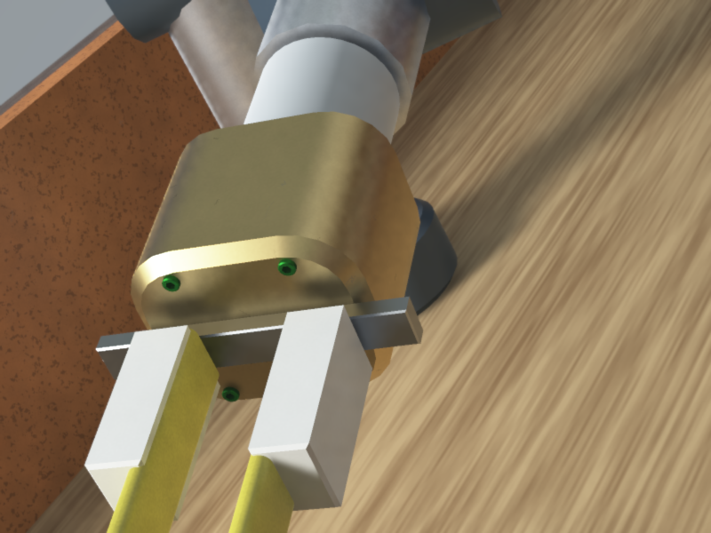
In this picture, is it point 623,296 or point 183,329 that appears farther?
point 623,296

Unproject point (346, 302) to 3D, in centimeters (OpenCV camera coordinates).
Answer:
(-0.2, 1.0, 43.5)

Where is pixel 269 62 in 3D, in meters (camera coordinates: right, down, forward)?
(-0.027, -0.064, 0.517)

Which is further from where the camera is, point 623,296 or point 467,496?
point 623,296

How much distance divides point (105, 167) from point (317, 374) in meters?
0.451

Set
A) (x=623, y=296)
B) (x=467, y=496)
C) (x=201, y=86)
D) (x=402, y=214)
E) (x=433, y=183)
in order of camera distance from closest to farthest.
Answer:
(x=402, y=214)
(x=467, y=496)
(x=623, y=296)
(x=201, y=86)
(x=433, y=183)

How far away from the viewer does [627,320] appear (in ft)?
2.193

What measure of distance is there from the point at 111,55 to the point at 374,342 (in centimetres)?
45.8

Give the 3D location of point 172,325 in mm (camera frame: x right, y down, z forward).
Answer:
(-50, 16, 453)

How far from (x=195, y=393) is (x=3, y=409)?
0.345 m

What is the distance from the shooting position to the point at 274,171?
45.1cm

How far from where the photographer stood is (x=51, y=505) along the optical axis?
0.772 metres

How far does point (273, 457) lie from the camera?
396mm

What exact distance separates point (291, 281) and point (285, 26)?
0.384ft

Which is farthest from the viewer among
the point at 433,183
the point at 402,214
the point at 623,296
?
the point at 433,183

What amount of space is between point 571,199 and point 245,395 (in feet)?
1.201

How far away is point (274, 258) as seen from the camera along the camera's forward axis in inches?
16.88

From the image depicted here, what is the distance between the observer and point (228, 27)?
720mm

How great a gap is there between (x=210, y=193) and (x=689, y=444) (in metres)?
0.212

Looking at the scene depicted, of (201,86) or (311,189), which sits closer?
(311,189)

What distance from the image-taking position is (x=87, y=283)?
0.814 meters

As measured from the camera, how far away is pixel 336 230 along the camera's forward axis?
1.418 feet

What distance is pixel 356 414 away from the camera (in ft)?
1.393
